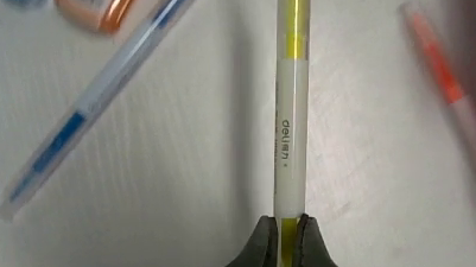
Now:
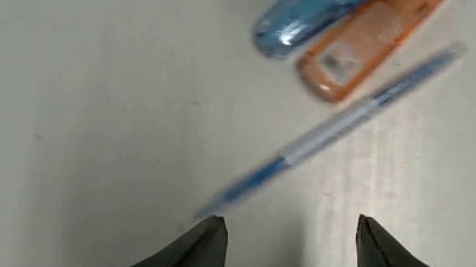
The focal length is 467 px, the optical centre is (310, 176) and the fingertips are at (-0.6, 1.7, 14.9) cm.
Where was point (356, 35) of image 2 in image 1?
out of view
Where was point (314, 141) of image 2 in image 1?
[108, 83]
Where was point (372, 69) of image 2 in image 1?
out of view
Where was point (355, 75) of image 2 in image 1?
out of view
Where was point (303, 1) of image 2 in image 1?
out of view
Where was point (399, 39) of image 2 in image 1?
out of view
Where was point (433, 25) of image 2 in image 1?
out of view
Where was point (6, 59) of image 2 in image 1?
out of view
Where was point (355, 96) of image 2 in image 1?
[132, 22]
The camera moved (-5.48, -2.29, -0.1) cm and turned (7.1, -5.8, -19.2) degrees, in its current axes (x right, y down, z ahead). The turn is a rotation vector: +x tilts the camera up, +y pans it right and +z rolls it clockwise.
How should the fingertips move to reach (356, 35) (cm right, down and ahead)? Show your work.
Match in image 1: out of view, so can't triangulate
Estimated depth ≈ 20.4 cm
Right of the camera = (x − centre x) × depth ÷ focal length = (356 − 310) × 20.4 ÷ 467 = 2.0 cm
Down from the camera = (y − centre y) × depth ÷ focal length = (35 − 176) × 20.4 ÷ 467 = -6.2 cm
From the fingertips = (right, down, depth) − fingertips = (2.0, -6.2, 20.4) − (-0.6, 1.7, 14.9) = (2.6, -7.9, 5.5) cm
Between the fingers? no
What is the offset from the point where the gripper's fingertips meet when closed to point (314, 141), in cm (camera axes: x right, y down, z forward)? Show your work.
Match in image 1: (108, 83)
Lens distortion: small
Without the rotation = (108, 83) rotated by (-7.1, 5.8, 19.2) degrees = (195, 93)
Shift in x = 195 − 314 = -119 px
Pixels from centre = 195 − 310 = -115 px
Depth = (focal length × move right − pixels from centre × move ahead) ÷ shift = (467 × (-5.48) − (-115) × (-0.1)) ÷ (-119) = (-2559.16 − 11.5) ÷ (-119) = -2570.66 ÷ (-119) = 21.6 cm
Right of the camera = (x − centre x) × depth ÷ focal length = (314 − 310) × 21.6 ÷ 467 = 0.2 cm
Down from the camera = (y − centre y) × depth ÷ focal length = (141 − 176) × 21.6 ÷ 467 = -1.6 cm
From the fingertips = (right, down, depth) − fingertips = (0.2, -1.6, 21.6) − (-0.6, 1.7, 14.9) = (0.8, -3.3, 6.7) cm
Between the fingers? no
